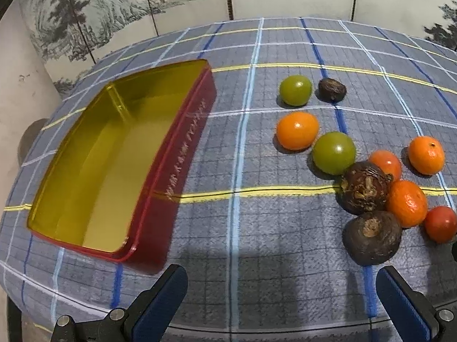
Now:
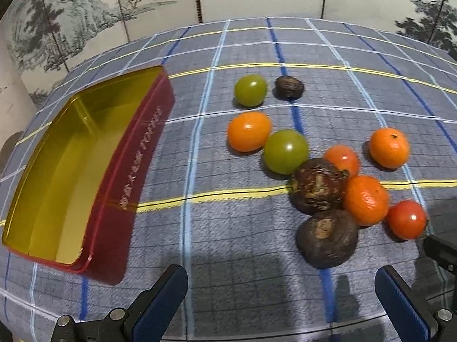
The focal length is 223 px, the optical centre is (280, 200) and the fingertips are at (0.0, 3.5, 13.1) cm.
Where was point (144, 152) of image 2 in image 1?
[189, 144]
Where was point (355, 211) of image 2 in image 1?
[398, 213]
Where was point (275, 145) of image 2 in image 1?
[325, 146]
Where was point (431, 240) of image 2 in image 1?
out of view
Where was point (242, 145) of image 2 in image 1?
[291, 143]
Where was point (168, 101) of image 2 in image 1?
[211, 95]
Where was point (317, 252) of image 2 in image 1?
[365, 249]
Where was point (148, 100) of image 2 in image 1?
[194, 93]
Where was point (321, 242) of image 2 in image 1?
[369, 240]
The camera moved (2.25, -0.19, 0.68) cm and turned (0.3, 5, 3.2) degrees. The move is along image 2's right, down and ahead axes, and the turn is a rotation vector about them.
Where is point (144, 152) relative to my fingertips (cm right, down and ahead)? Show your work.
In image 1: (189, 144)
Lens distortion: too large to triangulate
Estimated depth: about 17.5 cm
Right of the camera: about -12.5 cm
Down from the camera: about -4.5 cm
Offset = (right, down, depth) - fingertips = (-12.5, -4.5, 17.5) - (0.0, 3.5, 13.1) = (-12.5, -8.0, 4.4) cm
Would the fingertips close on that exact spot? no
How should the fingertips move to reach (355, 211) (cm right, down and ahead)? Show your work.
In image 1: (398, 213)
Lens distortion: too large to triangulate
Estimated depth: about 14.9 cm
Right of the camera: about 5.2 cm
Down from the camera: about 0.7 cm
Offset = (right, down, depth) - fingertips = (5.2, 0.7, 14.9) - (0.0, 3.5, 13.1) = (5.2, -2.8, 1.8) cm
Would the fingertips close on that exact spot? no
